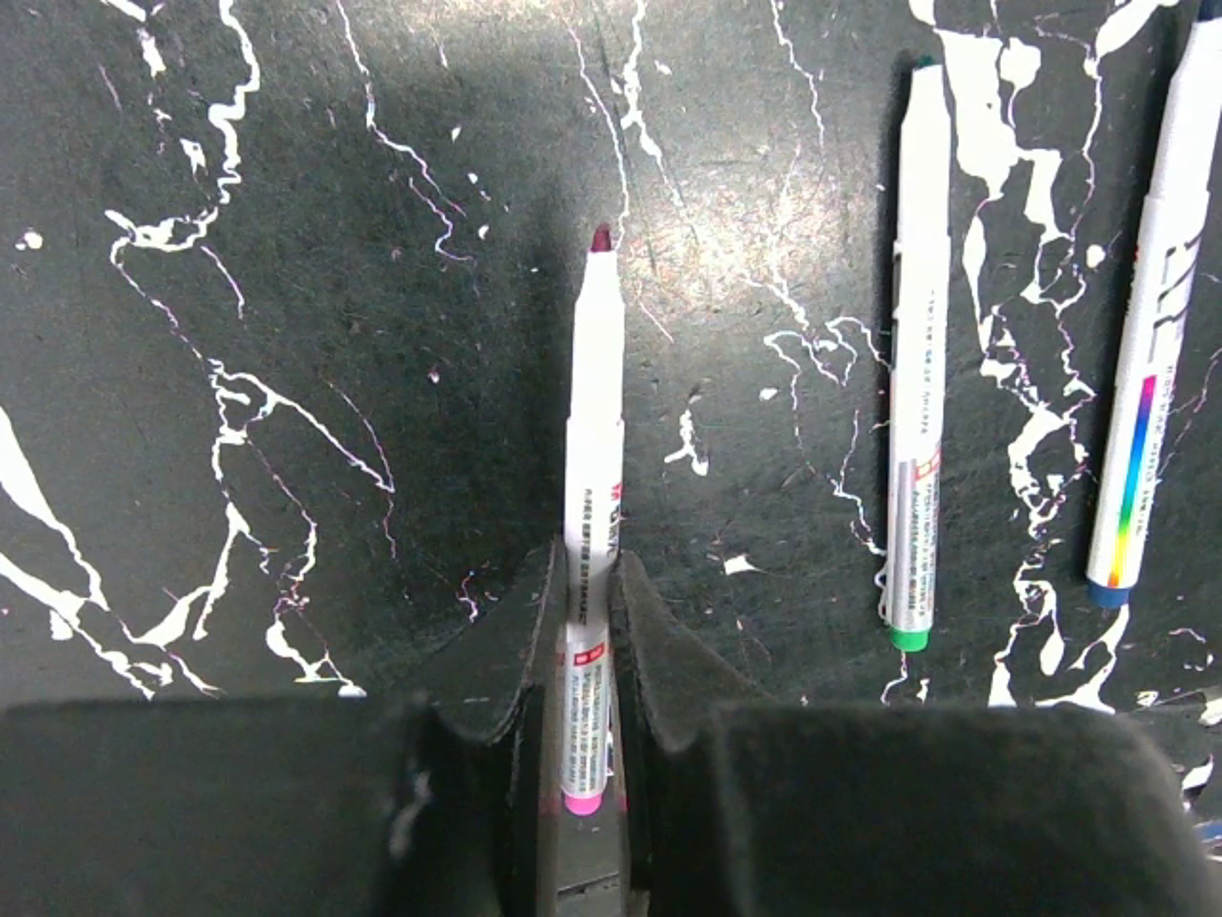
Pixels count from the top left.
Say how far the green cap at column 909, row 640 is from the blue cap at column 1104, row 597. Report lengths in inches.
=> 2.0 inches
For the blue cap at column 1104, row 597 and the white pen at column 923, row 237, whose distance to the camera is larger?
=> The blue cap
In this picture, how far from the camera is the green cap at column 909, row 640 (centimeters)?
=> 18.2 centimeters
